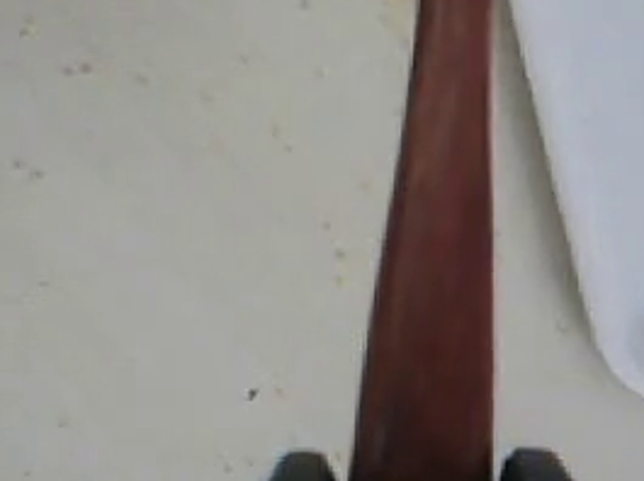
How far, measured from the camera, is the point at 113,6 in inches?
12.52

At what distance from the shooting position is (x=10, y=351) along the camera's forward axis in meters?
0.32

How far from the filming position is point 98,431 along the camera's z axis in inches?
12.83

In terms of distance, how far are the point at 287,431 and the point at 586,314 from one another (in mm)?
95

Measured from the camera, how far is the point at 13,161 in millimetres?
316

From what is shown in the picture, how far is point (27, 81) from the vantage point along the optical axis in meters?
0.32

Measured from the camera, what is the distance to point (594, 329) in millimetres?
346

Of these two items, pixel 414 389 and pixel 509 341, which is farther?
pixel 509 341

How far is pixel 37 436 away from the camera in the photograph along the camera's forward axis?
32.3 cm

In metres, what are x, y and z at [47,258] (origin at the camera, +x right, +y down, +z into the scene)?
(-0.071, 0.005, 0.320)

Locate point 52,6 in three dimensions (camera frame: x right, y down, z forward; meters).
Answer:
(-0.069, -0.060, 0.315)

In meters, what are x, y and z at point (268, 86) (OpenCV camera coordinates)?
(-0.014, -0.042, 0.328)

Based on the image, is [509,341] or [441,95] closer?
[441,95]

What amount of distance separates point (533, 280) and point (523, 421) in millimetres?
42

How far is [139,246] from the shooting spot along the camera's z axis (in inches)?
12.77

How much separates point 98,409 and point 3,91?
0.284 ft

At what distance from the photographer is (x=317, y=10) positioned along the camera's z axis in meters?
0.33

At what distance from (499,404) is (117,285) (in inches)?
4.51

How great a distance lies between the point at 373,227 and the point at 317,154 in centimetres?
2.6

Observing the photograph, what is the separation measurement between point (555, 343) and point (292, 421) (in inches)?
3.18
